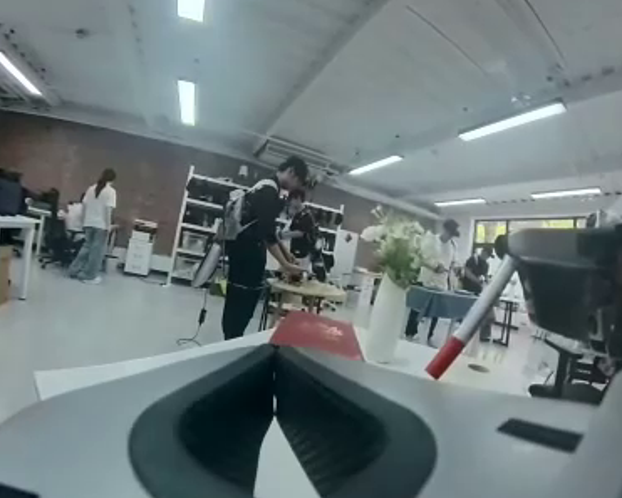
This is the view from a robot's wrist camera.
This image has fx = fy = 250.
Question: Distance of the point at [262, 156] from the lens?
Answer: 4.46 meters

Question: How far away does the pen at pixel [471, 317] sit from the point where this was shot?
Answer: 0.20 meters

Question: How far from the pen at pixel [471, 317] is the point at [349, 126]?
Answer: 3.86 meters

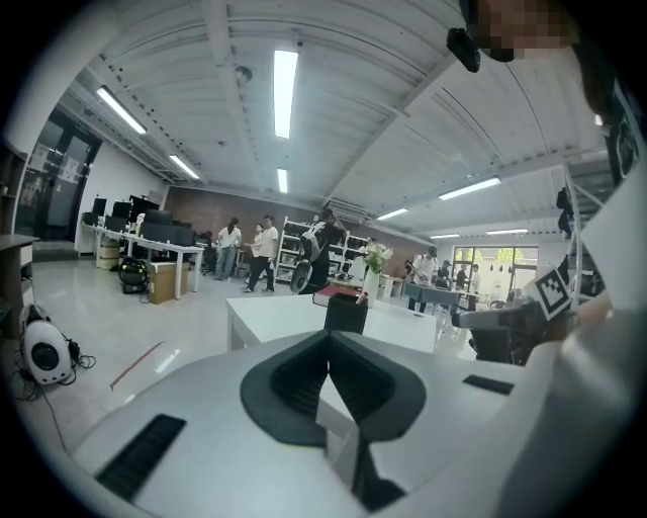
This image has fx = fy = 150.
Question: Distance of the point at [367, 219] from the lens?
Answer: 4.79 meters

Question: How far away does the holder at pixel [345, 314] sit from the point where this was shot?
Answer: 0.32 meters

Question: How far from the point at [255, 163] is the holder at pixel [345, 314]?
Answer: 3.83 meters

